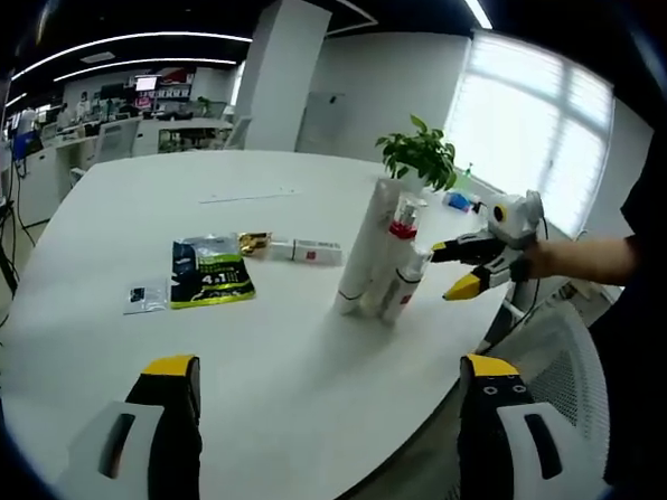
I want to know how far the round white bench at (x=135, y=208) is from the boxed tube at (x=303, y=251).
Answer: ~413 mm
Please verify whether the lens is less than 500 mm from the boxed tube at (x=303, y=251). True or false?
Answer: true
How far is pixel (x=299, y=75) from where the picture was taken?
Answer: ~2468 mm
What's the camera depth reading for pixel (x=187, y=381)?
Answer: ~72 mm
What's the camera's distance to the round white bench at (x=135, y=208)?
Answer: ~394 mm
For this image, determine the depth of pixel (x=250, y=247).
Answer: ~380 mm
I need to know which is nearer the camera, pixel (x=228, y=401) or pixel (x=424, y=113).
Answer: pixel (x=228, y=401)
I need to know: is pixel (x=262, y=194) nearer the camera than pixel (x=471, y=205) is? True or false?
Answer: true
